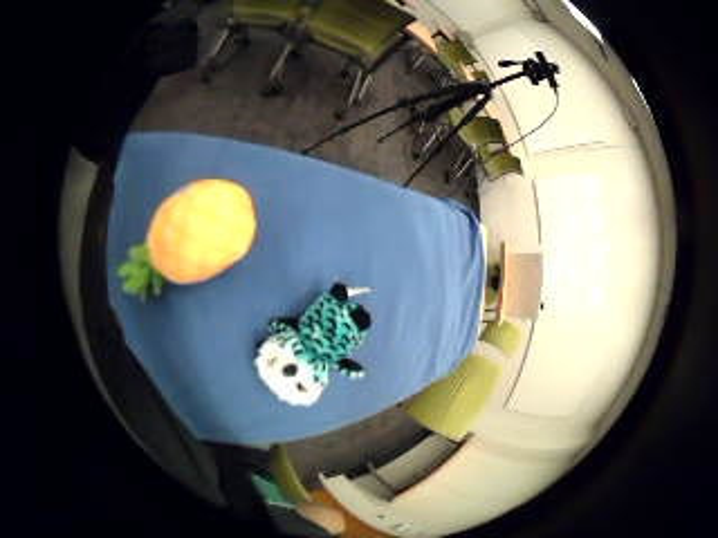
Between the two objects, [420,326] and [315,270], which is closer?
[315,270]

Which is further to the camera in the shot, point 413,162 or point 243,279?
point 413,162

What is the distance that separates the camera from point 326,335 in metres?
0.150

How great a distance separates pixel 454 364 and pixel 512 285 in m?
0.734

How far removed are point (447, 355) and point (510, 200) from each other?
2.384 meters

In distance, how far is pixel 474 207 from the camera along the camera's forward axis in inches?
81.34

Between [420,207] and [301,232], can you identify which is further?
[420,207]

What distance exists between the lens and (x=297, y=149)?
802 mm

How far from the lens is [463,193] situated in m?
1.877

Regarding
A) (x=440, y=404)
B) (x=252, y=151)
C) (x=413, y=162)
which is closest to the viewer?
(x=252, y=151)

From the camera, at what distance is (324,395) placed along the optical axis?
0.214 metres

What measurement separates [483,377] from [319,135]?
169.6 cm

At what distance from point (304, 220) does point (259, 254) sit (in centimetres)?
6.6

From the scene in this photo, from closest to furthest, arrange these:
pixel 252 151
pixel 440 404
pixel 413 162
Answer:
pixel 252 151 → pixel 440 404 → pixel 413 162

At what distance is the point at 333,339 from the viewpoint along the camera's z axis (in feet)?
0.487

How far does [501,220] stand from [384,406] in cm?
254.2

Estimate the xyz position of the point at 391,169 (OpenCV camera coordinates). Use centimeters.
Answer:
(20.8, -69.3, 120.6)

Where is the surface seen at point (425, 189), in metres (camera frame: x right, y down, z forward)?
(0.559, -0.642, 1.445)

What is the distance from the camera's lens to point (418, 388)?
0.346 metres

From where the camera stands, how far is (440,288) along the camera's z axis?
37.2 centimetres

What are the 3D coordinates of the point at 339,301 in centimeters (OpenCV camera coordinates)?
(-2.5, 4.3, 16.5)

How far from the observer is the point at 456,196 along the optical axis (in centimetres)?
177.4

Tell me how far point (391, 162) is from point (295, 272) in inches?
51.60
